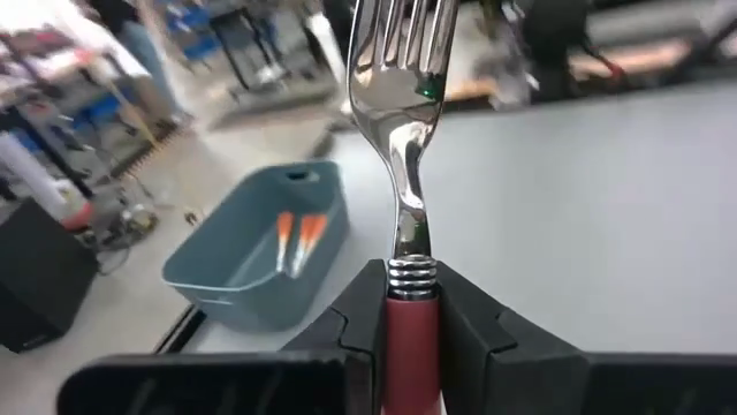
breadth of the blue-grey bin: 0.20 m.
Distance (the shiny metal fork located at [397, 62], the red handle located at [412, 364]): 0.07 m.
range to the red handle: 0.08 m.
